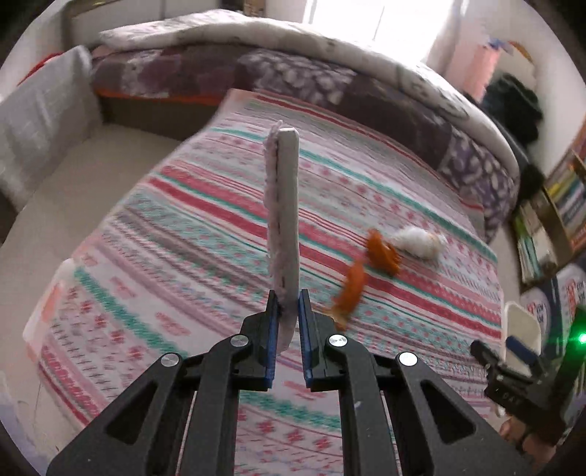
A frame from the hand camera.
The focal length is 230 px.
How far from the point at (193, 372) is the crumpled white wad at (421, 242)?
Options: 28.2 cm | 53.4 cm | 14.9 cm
28.2 cm
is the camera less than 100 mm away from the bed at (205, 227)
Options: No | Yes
No
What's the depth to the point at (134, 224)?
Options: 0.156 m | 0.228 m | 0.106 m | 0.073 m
0.228 m
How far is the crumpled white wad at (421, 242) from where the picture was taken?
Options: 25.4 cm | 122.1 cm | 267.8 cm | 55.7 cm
25.4 cm
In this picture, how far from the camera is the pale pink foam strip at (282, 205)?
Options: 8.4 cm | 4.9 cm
8.4 cm
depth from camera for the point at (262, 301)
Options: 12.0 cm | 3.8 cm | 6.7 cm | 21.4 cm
21.4 cm
